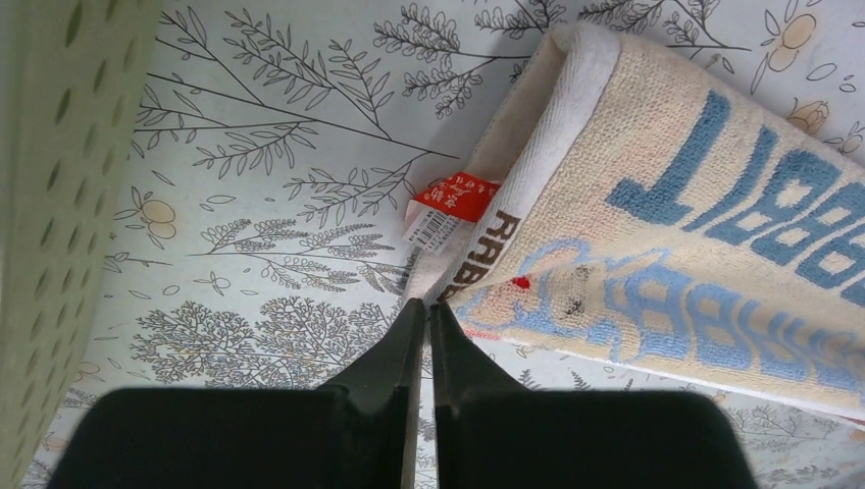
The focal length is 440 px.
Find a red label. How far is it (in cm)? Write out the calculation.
Pixel: (460, 196)
Endpoints: (449, 214), (463, 172)
Size in pixels = sqrt((463 - 449)^2 + (214 - 172)^2) = 44 px
Physical size ≈ 1.5 cm
Distance from the camera = focal length * physical size / size in pixels = 440 * 1.5 / 44 = 15.0 cm
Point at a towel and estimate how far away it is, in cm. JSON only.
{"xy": [659, 257], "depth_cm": 17.4}
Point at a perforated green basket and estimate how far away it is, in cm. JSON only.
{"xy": [73, 41], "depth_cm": 7.2}
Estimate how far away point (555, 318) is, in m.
0.17
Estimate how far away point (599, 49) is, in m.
0.11
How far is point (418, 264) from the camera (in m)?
0.17
